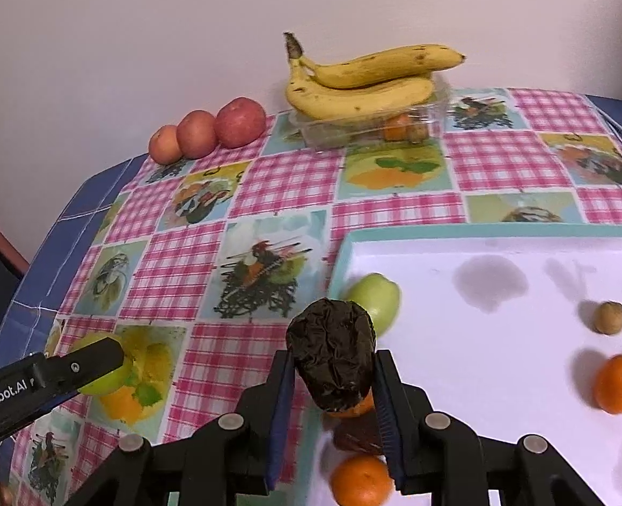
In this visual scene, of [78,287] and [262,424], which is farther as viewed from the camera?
[78,287]

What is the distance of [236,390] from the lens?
0.232 meters

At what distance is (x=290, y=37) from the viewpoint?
32.9 cm

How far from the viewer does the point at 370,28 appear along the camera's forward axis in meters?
0.379

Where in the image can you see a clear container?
(430,112)

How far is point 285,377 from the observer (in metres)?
0.101

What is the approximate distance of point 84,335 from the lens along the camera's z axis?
0.329 m

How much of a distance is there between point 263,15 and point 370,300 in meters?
0.438

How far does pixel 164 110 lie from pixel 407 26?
0.444 metres

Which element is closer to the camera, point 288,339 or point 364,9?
point 288,339

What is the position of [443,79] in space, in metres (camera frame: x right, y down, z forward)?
(0.149, -0.205, 0.322)

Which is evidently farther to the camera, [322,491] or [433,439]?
[322,491]

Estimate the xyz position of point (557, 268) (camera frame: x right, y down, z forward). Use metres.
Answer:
(0.191, 0.009, 0.204)

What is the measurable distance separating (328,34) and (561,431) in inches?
20.30

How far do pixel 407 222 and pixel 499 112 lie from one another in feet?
0.792

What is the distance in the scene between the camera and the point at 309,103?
0.335 meters

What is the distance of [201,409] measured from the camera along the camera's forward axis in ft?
0.754

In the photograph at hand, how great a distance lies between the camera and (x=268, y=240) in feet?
1.051
